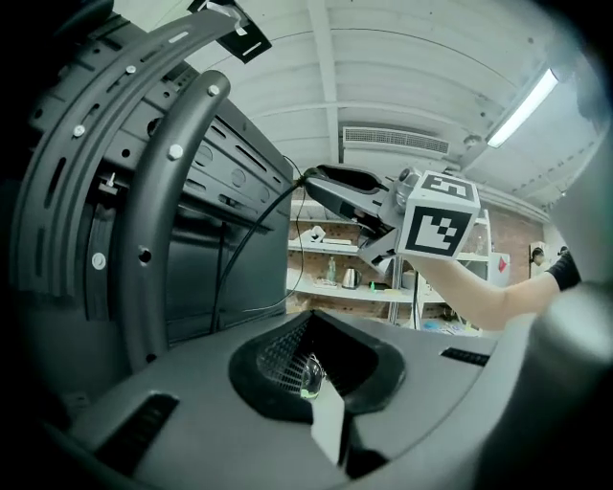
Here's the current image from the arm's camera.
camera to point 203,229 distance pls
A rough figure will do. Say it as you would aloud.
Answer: twenty-three centimetres
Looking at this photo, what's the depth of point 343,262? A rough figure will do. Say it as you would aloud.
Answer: one hundred ninety-three centimetres
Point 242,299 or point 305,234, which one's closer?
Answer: point 242,299
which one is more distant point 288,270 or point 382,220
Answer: point 288,270
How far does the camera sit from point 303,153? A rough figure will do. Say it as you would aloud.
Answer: two hundred five centimetres
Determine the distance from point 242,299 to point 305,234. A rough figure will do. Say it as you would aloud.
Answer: one hundred nineteen centimetres
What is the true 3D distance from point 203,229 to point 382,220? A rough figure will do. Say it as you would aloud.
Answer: twenty-nine centimetres
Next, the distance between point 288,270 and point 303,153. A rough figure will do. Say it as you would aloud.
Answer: one hundred seventy-seven centimetres
